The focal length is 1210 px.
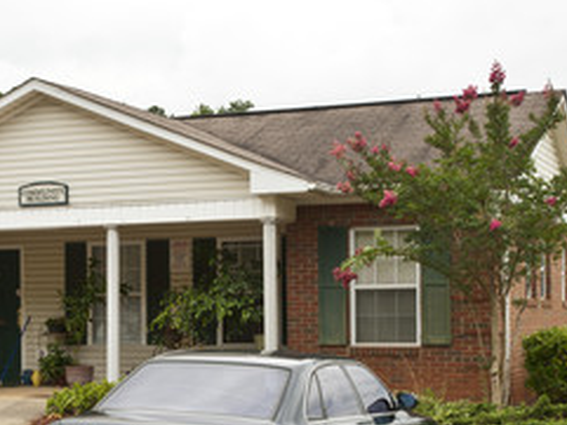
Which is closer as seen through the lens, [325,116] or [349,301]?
[349,301]

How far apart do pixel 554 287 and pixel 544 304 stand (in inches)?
58.1

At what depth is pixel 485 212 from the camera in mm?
15093

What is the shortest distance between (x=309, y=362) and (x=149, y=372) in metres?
1.23

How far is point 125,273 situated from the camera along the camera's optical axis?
2029 centimetres

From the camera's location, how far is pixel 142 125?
1734 cm

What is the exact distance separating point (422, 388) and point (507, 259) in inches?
81.7

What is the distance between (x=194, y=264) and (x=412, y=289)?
13.3ft

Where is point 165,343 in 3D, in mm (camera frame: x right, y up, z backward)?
(-1881, -2116, -19373)

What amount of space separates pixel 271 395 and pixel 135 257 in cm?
1173

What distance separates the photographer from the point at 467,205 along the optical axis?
14.9 m

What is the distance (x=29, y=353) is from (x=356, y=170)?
7.89 metres

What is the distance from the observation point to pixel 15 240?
811 inches

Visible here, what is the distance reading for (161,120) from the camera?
701 inches

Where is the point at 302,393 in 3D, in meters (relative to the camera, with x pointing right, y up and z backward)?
(0.14, -1.31, -8.82)

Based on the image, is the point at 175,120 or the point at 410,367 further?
the point at 175,120

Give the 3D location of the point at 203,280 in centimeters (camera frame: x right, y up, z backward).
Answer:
(-127, -108, -1931)

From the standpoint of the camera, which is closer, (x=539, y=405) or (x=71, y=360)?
(x=539, y=405)

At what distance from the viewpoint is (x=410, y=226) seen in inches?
677

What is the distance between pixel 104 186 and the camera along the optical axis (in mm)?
17605

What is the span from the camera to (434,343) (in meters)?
16.9
